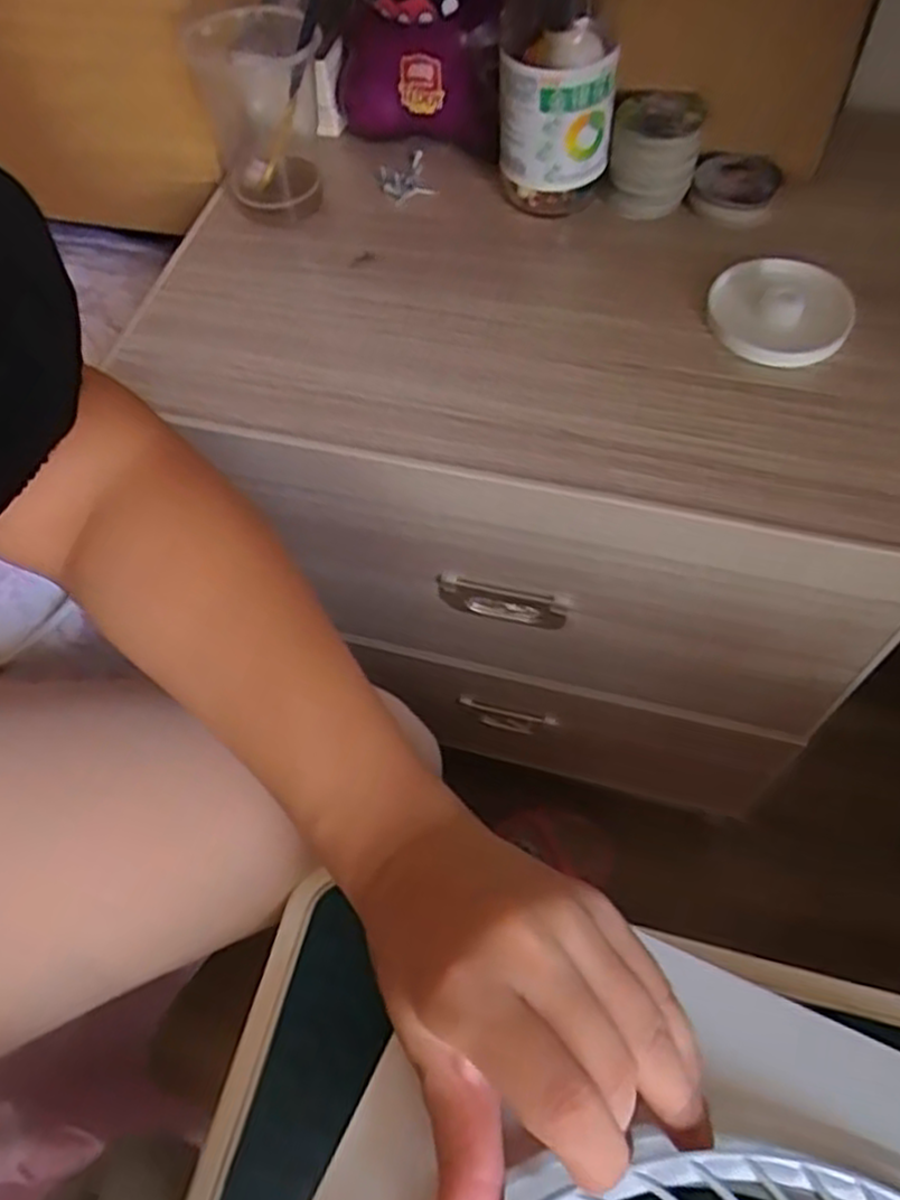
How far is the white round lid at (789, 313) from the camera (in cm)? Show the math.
Edge pixels: (706, 313), (855, 313)
Real size ≈ 7.5 cm
Size in pixels = 855 − 706 = 149 px
Focal length ≈ 810 px
Depth = focal length × real size ÷ size in pixels = 810 × 7.5 ÷ 149 = 40.8 cm
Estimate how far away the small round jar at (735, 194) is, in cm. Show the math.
Edge pixels: (689, 189), (779, 189)
Real size ≈ 5.0 cm
Size in pixels = 779 − 689 = 90 px
Depth = focal length × real size ÷ size in pixels = 810 × 5.0 ÷ 90 = 45.0 cm
